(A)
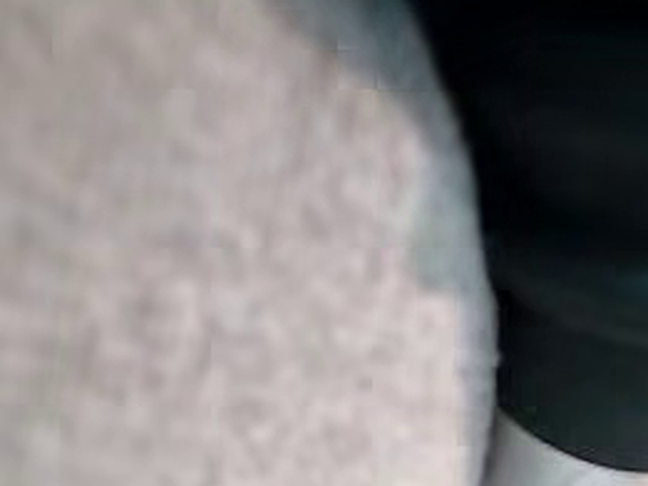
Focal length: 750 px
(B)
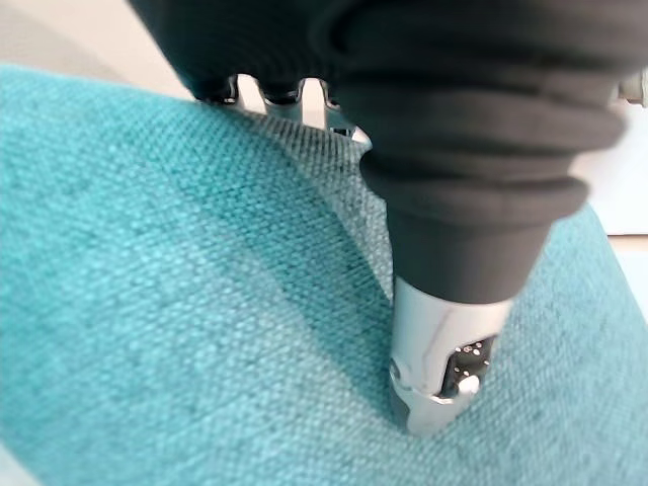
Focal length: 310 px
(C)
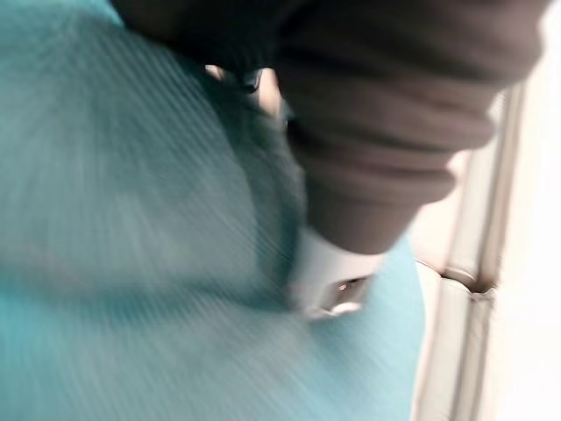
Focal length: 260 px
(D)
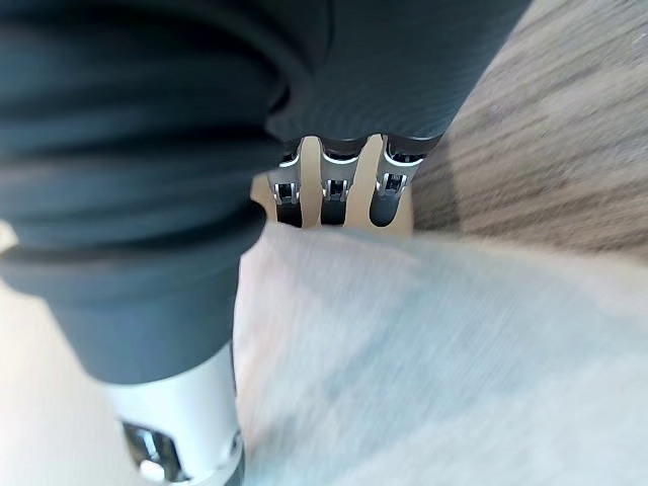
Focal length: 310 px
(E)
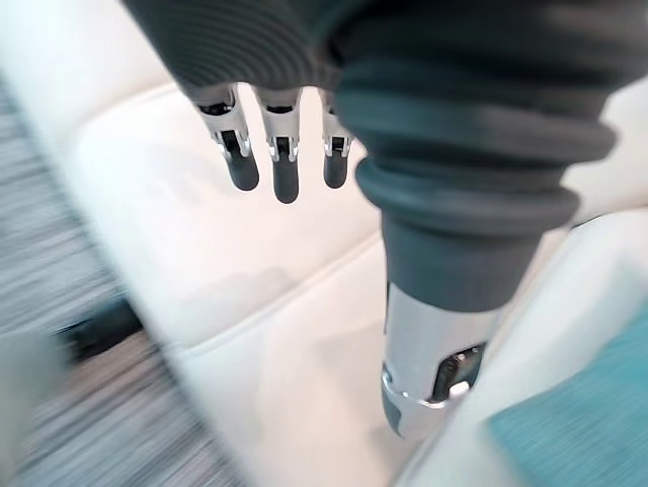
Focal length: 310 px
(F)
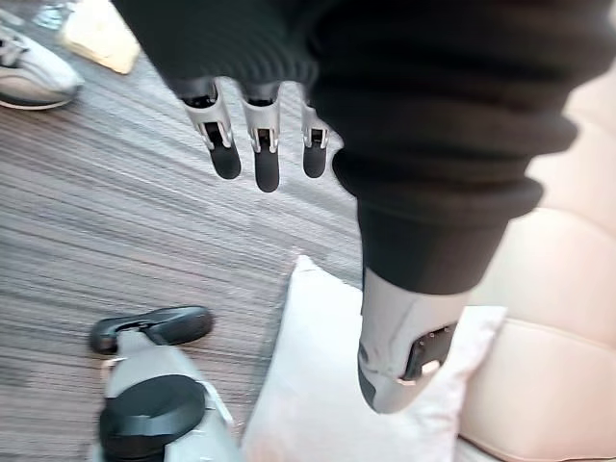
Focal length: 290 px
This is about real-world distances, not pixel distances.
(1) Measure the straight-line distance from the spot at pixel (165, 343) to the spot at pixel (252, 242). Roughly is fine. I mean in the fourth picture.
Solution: around 0.03m
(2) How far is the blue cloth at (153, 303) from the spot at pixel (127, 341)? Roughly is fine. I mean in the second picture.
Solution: around 0.01m
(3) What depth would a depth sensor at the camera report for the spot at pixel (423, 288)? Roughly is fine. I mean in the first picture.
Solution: around 0.06m
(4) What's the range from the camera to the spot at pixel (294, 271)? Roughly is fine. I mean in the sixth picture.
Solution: around 0.69m
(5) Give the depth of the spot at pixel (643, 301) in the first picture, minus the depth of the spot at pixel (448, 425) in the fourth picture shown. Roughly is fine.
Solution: -0.06m
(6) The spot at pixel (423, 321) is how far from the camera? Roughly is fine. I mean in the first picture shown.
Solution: around 0.06m
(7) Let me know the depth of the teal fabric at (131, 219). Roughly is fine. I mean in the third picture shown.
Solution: around 0.10m
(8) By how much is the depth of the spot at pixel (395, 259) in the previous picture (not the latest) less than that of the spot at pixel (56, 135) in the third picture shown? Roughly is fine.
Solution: 0.03m
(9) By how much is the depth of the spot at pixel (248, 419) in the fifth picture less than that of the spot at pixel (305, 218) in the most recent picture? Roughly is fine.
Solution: 0.48m
